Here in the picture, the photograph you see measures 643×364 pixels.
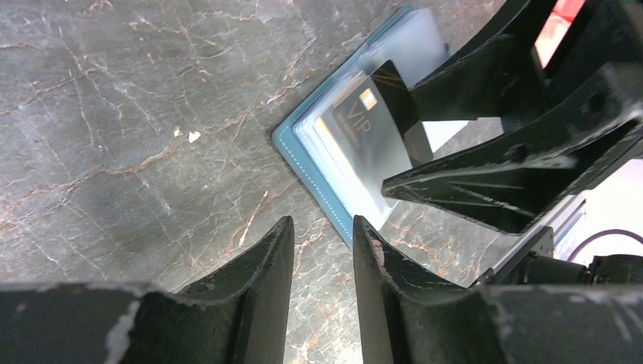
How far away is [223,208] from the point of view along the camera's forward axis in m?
0.169

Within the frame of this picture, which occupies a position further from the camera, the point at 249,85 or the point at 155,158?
the point at 249,85

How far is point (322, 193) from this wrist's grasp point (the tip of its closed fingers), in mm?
52

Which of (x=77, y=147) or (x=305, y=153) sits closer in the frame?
(x=77, y=147)

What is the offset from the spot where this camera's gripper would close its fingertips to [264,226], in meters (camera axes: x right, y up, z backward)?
(-0.033, -0.006, -0.035)

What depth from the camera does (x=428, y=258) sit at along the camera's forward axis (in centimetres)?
29.3

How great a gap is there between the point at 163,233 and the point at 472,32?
1.030 feet

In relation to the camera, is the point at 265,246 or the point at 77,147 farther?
the point at 77,147

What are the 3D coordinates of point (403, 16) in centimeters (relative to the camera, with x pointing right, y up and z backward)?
(5.6, 12.0, -23.5)

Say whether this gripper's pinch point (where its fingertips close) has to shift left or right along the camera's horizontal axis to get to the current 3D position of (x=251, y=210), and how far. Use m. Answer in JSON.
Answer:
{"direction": "left", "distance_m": 0.039}

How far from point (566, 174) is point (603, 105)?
0.123ft

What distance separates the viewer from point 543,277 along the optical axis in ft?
1.296

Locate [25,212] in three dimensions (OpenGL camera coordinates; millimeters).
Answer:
(-112, -11, -121)

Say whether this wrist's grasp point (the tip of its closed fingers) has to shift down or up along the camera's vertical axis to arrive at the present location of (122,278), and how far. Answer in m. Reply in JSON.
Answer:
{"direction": "down", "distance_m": 0.023}

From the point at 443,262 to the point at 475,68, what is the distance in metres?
0.186

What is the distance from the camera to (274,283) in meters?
0.090

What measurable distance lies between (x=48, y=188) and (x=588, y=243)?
790 mm

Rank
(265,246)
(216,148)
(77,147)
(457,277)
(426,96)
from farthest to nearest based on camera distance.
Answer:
(457,277)
(426,96)
(216,148)
(77,147)
(265,246)

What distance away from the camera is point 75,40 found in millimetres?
126

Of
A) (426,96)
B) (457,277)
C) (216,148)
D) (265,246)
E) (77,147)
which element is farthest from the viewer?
(457,277)

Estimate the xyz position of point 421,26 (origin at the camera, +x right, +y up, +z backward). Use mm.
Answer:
(67, 110, -230)

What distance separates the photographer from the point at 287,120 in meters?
0.185

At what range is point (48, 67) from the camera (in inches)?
4.78

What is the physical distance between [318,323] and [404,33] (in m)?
0.203

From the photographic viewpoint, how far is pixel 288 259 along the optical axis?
121 millimetres

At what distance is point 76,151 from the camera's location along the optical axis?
12.8 centimetres

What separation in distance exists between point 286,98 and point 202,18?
57 millimetres
